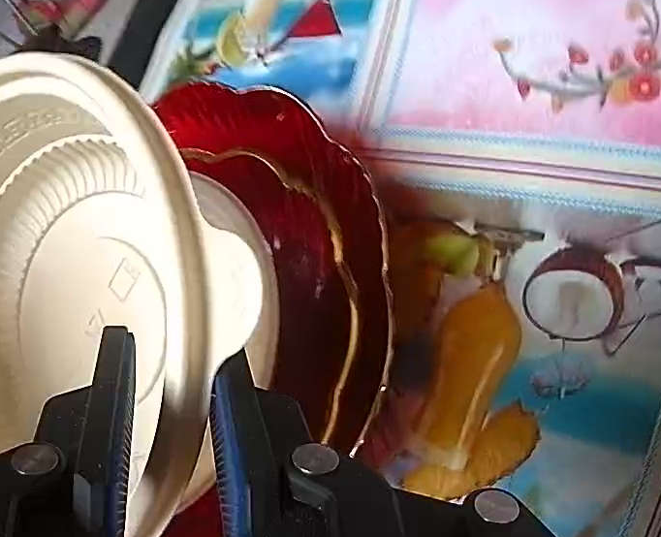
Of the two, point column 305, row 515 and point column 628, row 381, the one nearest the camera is point column 305, row 515.
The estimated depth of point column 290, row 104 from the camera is 0.195 m.
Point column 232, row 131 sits 0.218 m from the camera.
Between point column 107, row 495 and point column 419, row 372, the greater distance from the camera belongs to point column 419, row 372.
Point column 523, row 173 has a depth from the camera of 0.196 m.
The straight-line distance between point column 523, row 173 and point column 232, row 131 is 0.108 m.
